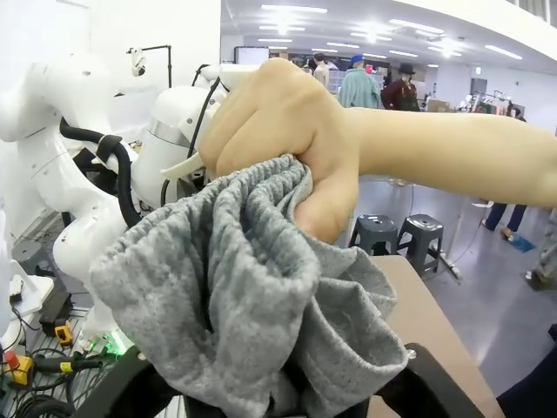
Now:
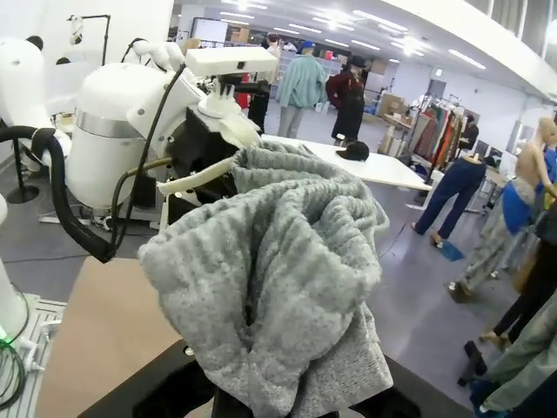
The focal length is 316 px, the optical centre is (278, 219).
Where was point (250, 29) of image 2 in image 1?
[288, 53]
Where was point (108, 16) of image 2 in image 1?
[168, 47]
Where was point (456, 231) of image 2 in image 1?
[523, 223]
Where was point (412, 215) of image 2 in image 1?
[483, 213]
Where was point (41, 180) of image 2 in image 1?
hidden
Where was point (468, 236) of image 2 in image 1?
[534, 227]
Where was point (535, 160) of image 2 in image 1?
out of view
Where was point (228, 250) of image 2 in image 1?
moved
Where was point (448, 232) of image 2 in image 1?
[517, 225]
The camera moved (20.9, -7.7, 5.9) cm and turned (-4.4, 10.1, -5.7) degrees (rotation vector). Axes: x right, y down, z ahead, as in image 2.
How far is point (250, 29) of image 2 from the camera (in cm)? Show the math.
In image 1: (288, 53)
Lens distortion: too large to triangulate
Depth by eye ≈ 594.1 cm
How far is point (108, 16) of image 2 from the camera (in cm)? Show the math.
In image 1: (168, 47)
Lens distortion: too large to triangulate
Depth by eye ≈ 175.9 cm
